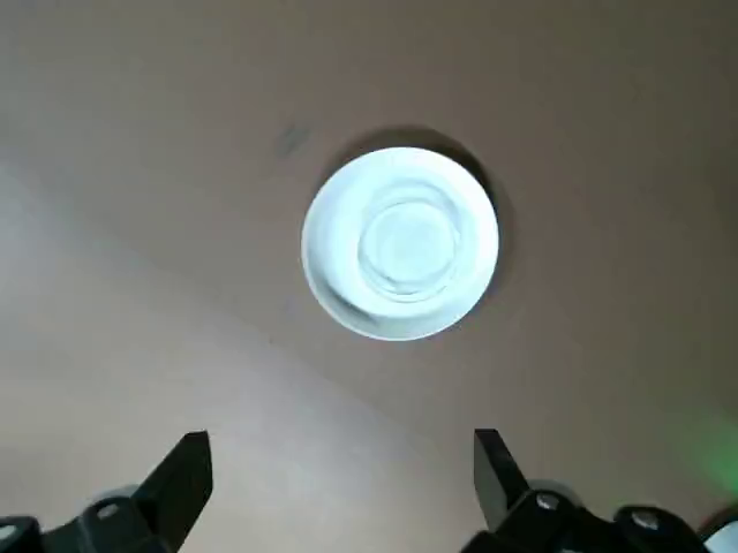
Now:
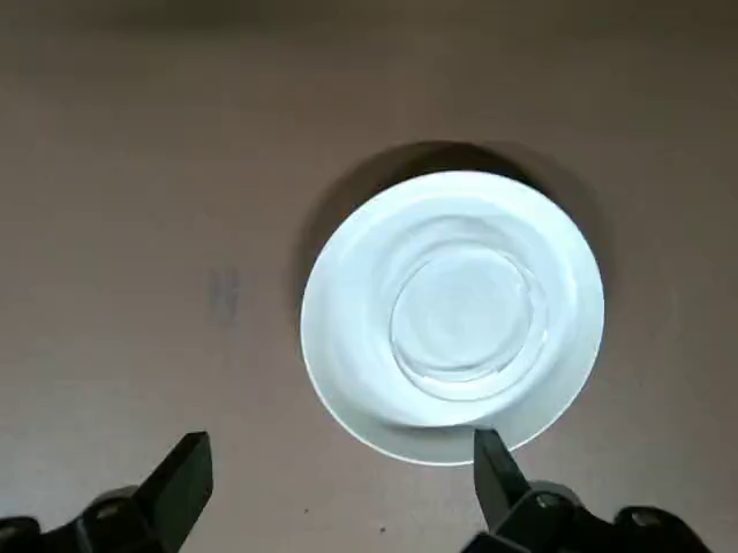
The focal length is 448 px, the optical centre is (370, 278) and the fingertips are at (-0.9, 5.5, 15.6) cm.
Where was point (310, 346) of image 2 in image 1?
[309, 223]
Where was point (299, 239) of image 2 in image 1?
[344, 146]
